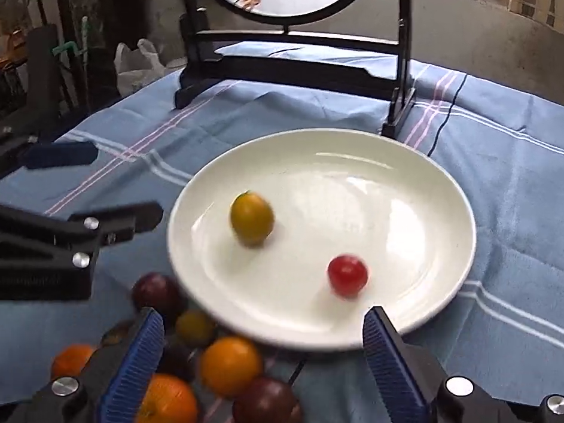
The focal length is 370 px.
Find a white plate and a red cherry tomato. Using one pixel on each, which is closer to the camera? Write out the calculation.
White plate: pixel (359, 193), depth ~ 35.0 cm
Red cherry tomato: pixel (346, 271), depth ~ 25.3 cm
Compare the depths: 25.3 < 35.0
Closer to the camera: red cherry tomato
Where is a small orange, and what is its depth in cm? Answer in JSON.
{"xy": [230, 364], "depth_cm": 20.8}
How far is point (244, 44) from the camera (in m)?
0.756
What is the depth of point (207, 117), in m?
0.514
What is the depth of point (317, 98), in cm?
53.9
